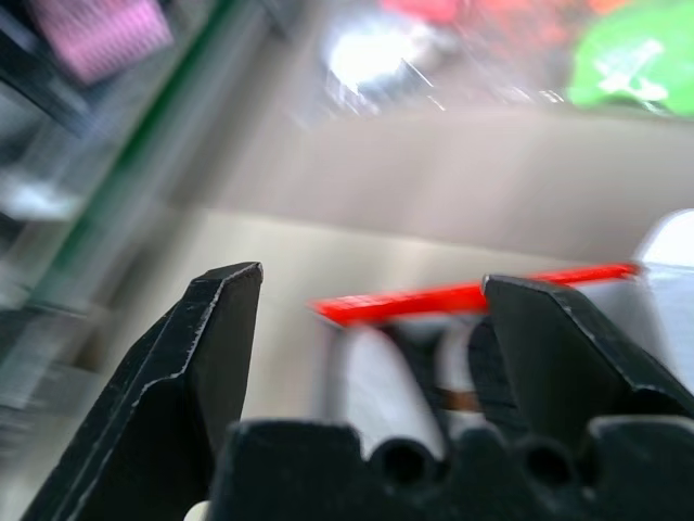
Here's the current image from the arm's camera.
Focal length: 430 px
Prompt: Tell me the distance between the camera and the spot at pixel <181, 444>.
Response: 2.5 inches

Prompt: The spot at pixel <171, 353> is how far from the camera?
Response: 2.4 inches

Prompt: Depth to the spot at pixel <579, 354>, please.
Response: 2.7 inches

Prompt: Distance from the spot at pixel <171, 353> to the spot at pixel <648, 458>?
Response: 2.5 inches

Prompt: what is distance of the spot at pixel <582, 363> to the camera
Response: 2.7 inches

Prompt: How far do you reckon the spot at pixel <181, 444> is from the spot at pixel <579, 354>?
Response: 2.5 inches

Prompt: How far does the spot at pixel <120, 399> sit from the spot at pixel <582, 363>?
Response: 2.7 inches

